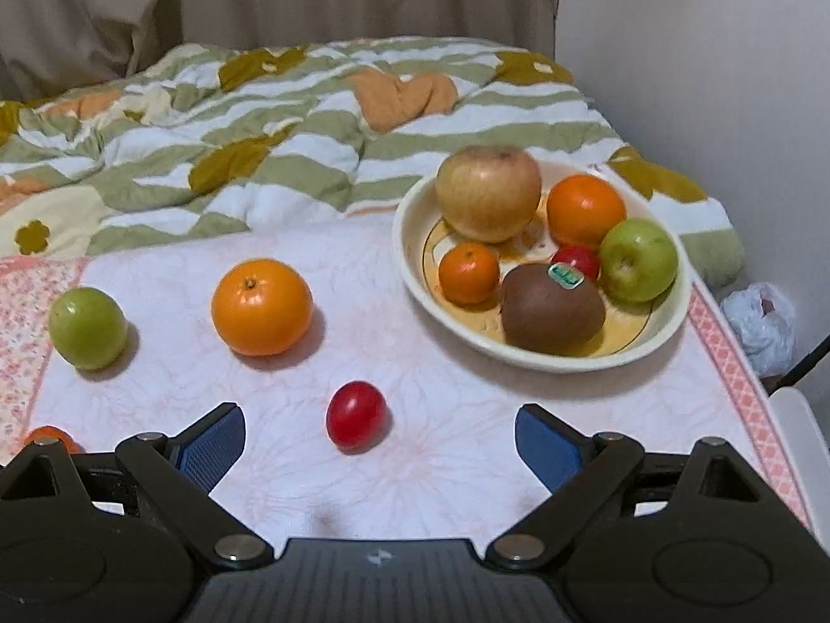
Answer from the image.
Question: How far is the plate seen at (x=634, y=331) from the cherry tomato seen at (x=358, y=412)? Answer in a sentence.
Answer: That's roughly 177mm.

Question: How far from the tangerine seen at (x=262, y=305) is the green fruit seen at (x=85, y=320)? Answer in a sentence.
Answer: My estimate is 117mm.

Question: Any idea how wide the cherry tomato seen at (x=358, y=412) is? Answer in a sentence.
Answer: That'd be about 30mm.

